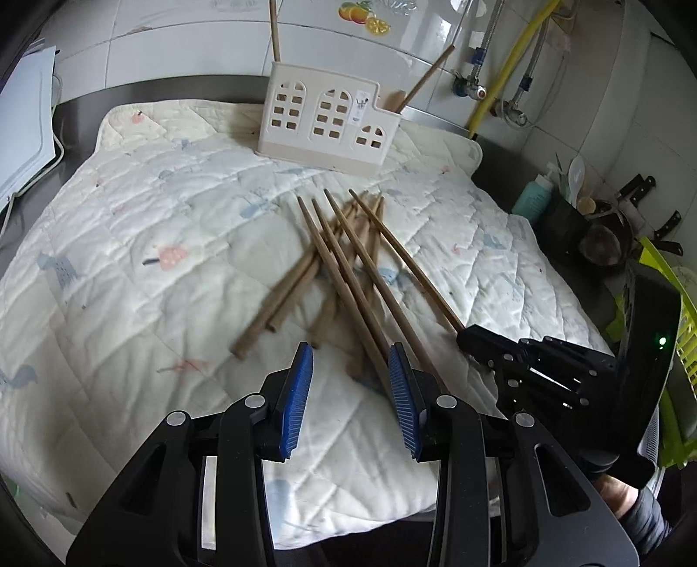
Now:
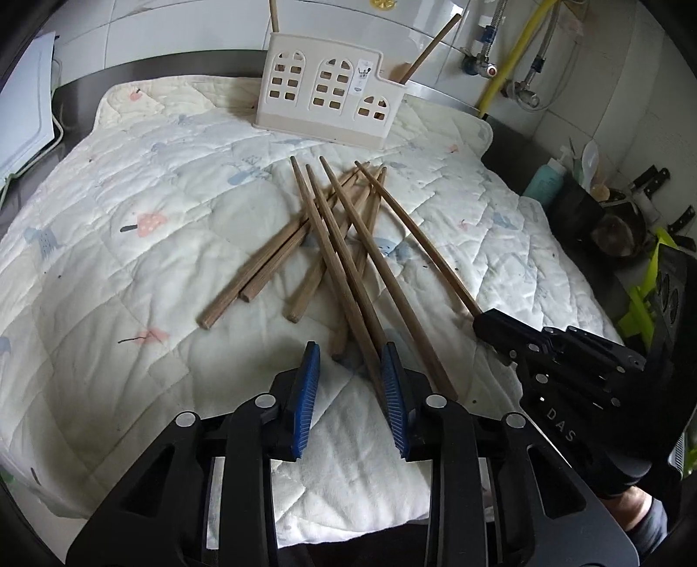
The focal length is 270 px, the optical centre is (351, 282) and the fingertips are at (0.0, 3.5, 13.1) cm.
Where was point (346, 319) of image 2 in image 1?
[360, 343]
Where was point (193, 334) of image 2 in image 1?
[228, 363]
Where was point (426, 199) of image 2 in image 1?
[421, 226]
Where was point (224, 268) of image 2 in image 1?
[249, 302]
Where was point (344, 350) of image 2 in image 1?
[361, 370]
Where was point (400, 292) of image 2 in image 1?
[402, 316]
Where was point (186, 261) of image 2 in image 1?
[213, 295]
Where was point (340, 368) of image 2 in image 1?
[357, 384]
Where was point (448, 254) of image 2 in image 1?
[443, 279]
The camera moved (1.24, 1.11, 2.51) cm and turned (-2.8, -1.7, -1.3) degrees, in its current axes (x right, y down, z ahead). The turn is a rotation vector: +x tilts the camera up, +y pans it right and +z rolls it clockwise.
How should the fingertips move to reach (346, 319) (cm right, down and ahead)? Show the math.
In image 1: (360, 343)
Lens distortion: small
Corrected for the turn = (360, 343) rotated by (2.8, 1.7, 1.3) degrees = (367, 330)
Disparity in x = 367 - 346 = 21 px
Pixels from centre = 367 - 351 = 16 px
Depth = (focal length · move right - pixels from centre · move ahead) / disparity = (270 · 1.24 - 16 · 2.51) / 21 = (334.8 - 40.16) / 21 = 294.64 / 21 = 14.0 cm
Right of the camera = (x - centre x) · depth / focal length = (346 - 351) · 14.0 / 270 = -0.3 cm
Down from the camera = (y - centre y) · depth / focal length = (319 - 282) · 14.0 / 270 = 1.9 cm
From the fingertips = (right, down, depth) - fingertips = (-0.3, 1.9, 14.0) - (0.0, 3.5, 13.1) = (-0.3, -1.6, 0.9) cm
Is that point where the fingertips would close? maybe
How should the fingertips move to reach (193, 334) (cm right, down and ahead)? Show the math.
In image 1: (228, 363)
Lens distortion: too large to triangulate
Depth by eye ≈ 11.5 cm
Right of the camera ≈ -7.8 cm
Down from the camera ≈ 2.6 cm
From the fingertips = (right, down, depth) - fingertips = (-7.8, 2.6, 11.5) - (0.0, 3.5, 13.1) = (-7.8, -0.9, -1.6) cm
Is that point where the fingertips would close? no
